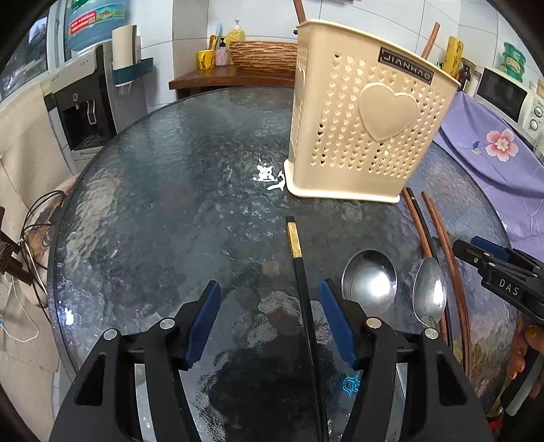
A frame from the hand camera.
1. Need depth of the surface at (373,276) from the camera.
approx. 5.0 inches
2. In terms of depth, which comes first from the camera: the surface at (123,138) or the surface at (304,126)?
the surface at (304,126)
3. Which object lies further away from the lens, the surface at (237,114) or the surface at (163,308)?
the surface at (237,114)
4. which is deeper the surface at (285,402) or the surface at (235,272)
the surface at (235,272)
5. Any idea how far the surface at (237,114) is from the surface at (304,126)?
approx. 9.5 inches
